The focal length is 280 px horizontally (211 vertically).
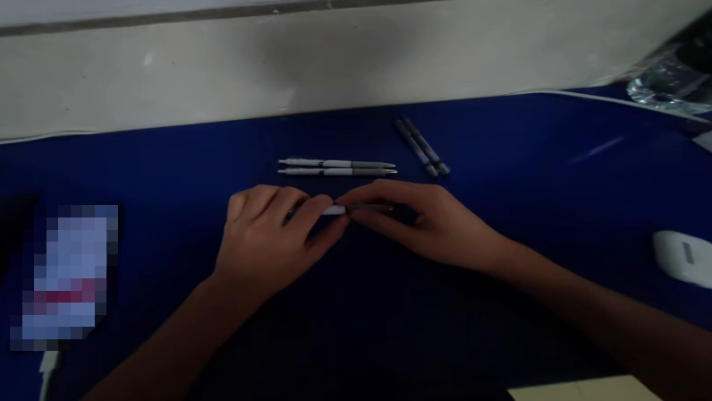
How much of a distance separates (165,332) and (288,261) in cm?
12.0

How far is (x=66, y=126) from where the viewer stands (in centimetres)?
32.4

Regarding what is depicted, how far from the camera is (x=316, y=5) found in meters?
0.226

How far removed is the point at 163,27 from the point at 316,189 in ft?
0.912

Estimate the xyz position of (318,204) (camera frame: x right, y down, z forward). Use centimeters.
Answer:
(-3.4, 0.3, 25.0)

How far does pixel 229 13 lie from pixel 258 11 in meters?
0.029

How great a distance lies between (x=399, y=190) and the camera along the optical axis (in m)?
0.246

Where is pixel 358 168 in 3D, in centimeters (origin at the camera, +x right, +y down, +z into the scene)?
(0.3, -5.2, 34.6)

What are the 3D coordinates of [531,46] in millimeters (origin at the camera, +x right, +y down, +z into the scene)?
(225, -258, 337)

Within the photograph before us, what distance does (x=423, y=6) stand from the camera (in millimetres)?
247

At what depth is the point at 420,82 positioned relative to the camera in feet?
1.184

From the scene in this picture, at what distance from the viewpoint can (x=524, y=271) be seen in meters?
0.250

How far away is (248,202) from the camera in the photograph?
9.12 inches

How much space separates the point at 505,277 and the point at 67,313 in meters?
0.410

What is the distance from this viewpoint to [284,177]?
338 mm

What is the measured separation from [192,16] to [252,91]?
12.2cm

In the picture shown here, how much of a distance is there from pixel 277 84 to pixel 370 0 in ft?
0.519

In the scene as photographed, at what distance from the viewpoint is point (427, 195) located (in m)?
0.241
